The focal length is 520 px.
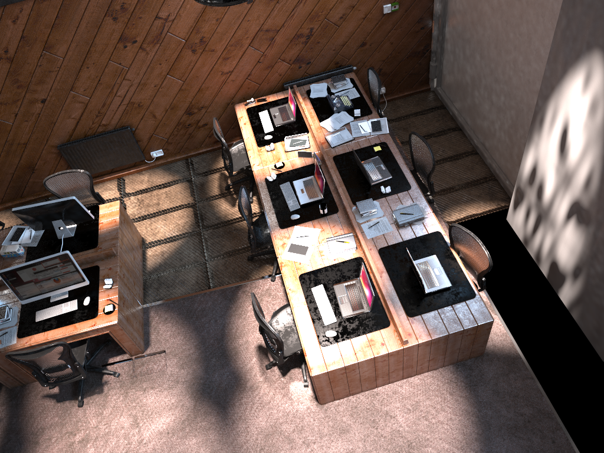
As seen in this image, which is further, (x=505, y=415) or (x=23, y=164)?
(x=23, y=164)

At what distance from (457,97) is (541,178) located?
2.60m

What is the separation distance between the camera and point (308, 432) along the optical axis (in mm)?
5067

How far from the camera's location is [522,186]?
18.2 ft

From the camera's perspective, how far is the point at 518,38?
5.42 m

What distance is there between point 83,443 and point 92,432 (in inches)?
5.0

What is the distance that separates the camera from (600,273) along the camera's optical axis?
15.1ft

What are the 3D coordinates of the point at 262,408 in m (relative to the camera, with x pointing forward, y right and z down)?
(5.28, -0.40, 1.84)

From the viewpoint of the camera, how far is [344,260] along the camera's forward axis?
17.6ft

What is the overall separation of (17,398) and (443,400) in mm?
4538

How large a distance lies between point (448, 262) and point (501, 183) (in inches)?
79.6

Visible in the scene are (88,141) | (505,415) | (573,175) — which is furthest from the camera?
(88,141)

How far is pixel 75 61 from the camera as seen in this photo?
6351mm

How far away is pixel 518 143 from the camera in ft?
19.8

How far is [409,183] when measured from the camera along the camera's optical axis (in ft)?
19.3

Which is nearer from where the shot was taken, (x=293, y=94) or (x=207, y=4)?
(x=207, y=4)

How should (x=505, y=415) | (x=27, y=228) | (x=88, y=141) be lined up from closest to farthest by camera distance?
(x=505, y=415) < (x=27, y=228) < (x=88, y=141)

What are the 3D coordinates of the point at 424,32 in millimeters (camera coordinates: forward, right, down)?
(7277, 1711, -2704)

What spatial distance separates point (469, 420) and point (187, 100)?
5230 millimetres

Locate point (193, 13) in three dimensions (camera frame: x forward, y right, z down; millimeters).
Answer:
(6276, -1299, -2551)

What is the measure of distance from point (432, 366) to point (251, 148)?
3382mm

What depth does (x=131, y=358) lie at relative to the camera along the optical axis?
19.1ft
